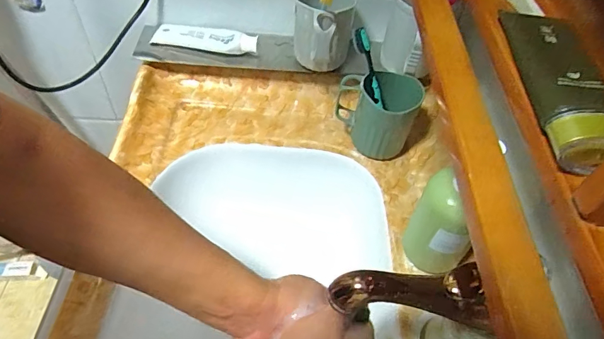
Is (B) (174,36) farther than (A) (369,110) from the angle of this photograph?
Yes

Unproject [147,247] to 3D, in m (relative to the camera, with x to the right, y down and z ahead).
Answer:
(-0.120, 0.060, 0.326)

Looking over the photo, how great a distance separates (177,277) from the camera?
1.100 ft

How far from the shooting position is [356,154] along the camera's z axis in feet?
2.078

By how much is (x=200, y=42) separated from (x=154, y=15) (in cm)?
9.6

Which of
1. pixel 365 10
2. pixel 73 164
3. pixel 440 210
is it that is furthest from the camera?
pixel 365 10

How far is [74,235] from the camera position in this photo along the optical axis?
0.311m

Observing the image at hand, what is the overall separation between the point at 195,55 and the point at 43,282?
105.1 centimetres

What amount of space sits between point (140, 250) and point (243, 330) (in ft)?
0.379

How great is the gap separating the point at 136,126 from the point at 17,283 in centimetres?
102.3

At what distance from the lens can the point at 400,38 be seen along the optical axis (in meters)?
0.685

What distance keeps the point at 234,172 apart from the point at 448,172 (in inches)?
16.28

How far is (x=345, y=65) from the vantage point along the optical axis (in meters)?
0.664

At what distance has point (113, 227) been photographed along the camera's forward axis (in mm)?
316

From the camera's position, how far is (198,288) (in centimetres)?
34.3

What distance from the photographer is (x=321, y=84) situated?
0.687 m

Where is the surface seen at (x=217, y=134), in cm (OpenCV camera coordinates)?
(-12.7, -5.3, 63.1)

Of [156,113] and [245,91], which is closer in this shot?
[156,113]

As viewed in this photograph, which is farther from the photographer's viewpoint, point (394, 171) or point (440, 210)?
point (394, 171)

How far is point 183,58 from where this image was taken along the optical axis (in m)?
0.678

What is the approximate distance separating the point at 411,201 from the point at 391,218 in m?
0.042

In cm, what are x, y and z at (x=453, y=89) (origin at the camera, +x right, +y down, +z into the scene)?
(11.2, -6.0, 31.1)

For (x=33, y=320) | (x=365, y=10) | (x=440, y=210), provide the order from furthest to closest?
(x=33, y=320) > (x=365, y=10) > (x=440, y=210)
